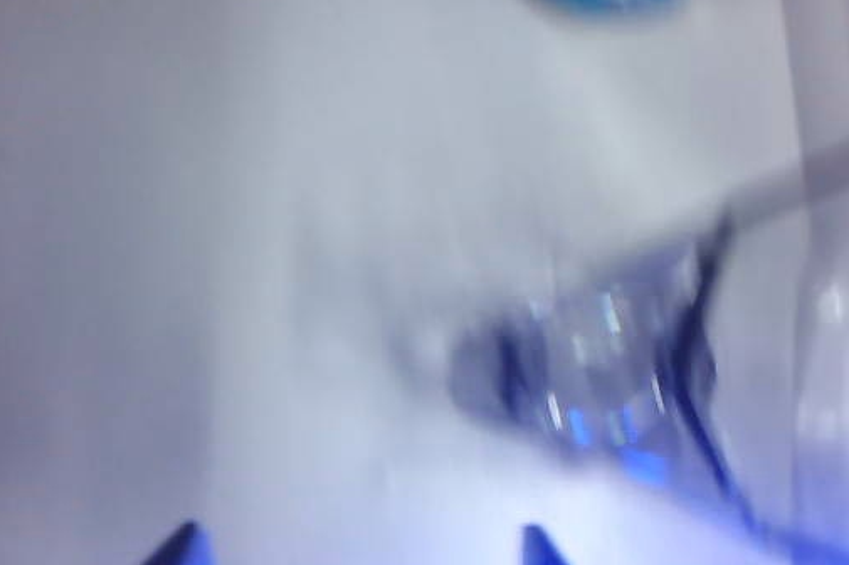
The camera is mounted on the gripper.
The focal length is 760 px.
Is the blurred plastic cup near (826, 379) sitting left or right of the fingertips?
Compared with the jaws, the blurred plastic cup near (826, 379) is off to the right.

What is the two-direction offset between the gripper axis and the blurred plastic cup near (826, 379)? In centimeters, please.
The alignment correction needed for the blurred plastic cup near (826, 379) in the gripper's own frame is 13.6 centimeters to the right and 8.5 centimeters down.

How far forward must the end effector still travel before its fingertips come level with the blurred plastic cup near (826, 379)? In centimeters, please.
In the pointing direction, the distance still to close between the jaws and the blurred plastic cup near (826, 379) is 13.3 centimeters.

